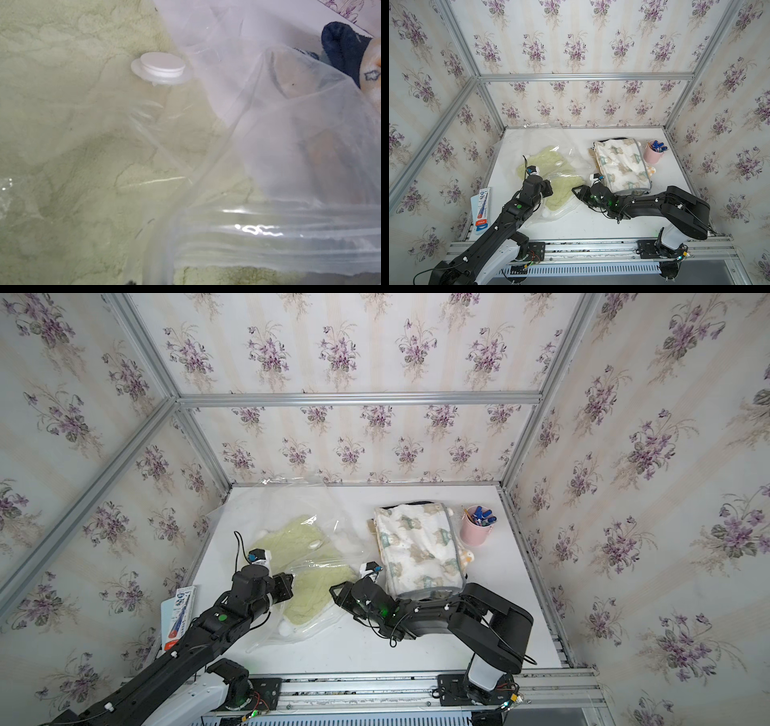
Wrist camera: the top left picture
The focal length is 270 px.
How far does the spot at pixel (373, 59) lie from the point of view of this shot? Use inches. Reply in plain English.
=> The spot at pixel (373, 59) appears at a camera distance of 11.8 inches.
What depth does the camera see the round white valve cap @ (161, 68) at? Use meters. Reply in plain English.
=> The range from the camera to the round white valve cap @ (161, 68) is 0.237 meters.
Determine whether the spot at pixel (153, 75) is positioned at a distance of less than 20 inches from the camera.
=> Yes.
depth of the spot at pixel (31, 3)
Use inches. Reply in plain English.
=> The spot at pixel (31, 3) is at a depth of 8.0 inches.
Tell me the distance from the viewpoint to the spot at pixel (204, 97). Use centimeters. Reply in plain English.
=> Seen from the camera, the spot at pixel (204, 97) lies at a depth of 27.2 centimeters.
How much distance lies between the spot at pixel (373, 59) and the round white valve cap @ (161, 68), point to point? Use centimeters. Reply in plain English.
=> distance from the spot at pixel (373, 59) to the round white valve cap @ (161, 68) is roughly 21.5 centimeters
